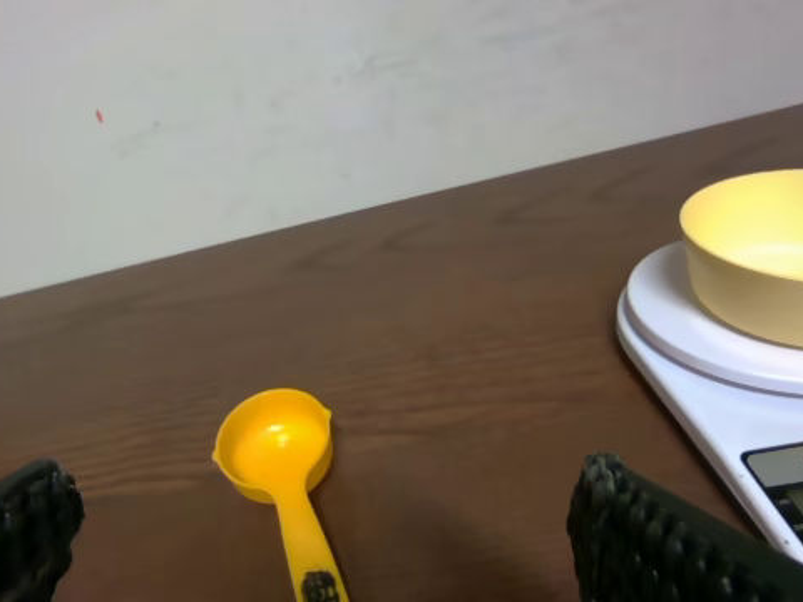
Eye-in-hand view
the on-screen vertical direction for getting the pale yellow bowl at (x=778, y=256) to the yellow measuring scoop at (x=278, y=465) is down
Along the image's vertical axis, the pale yellow bowl at (x=778, y=256) is displaced from the white scale at (x=726, y=358) in this direction: up.
If the robot picked up the yellow measuring scoop at (x=278, y=465), it would carry it to the white scale at (x=726, y=358) by moving it to the right in the frame.
The horizontal direction the yellow measuring scoop at (x=278, y=465) must move in the image to reach the pale yellow bowl at (x=778, y=256) is right.
